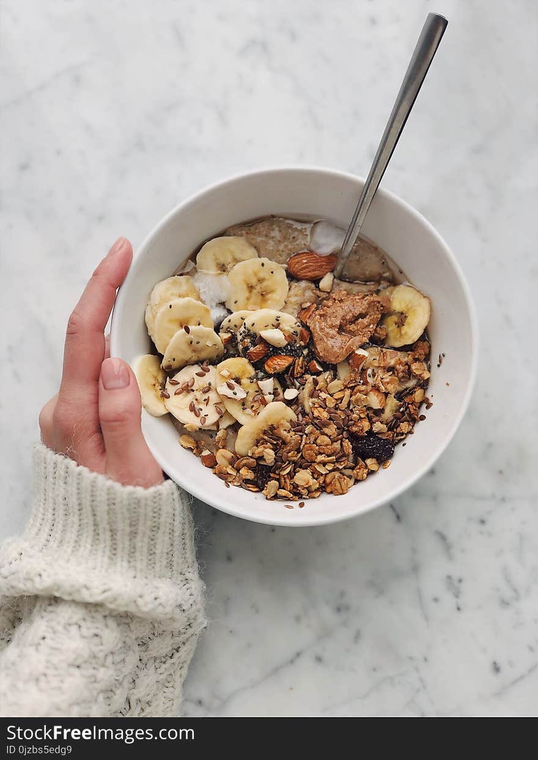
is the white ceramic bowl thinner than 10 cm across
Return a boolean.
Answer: False
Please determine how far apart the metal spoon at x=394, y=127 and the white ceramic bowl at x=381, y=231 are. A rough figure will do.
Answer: Approximately 6 cm
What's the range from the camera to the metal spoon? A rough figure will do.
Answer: Approximately 45 cm
